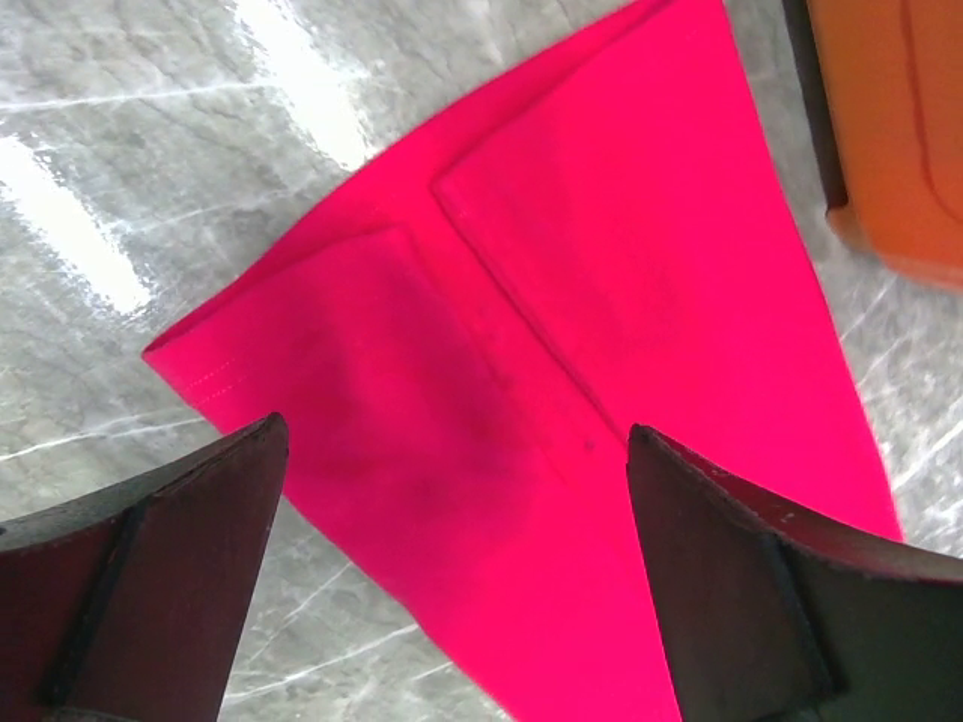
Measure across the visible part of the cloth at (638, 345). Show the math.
True size ~ 24.0 cm
Endpoints: (366, 571), (790, 219)
Size in pixels = sqrt((790 - 366)**2 + (571 - 219)**2) = 551 px
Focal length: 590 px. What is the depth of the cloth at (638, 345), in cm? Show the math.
Distance = focal length * true size / size in pixels = 590 * 24.0 / 551 = 25.7 cm
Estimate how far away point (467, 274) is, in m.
0.225
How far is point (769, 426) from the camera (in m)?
0.294
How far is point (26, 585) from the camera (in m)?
0.065
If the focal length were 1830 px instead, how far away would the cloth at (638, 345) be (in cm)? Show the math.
Distance = focal length * true size / size in pixels = 1830 * 24.0 / 551 = 79.7 cm
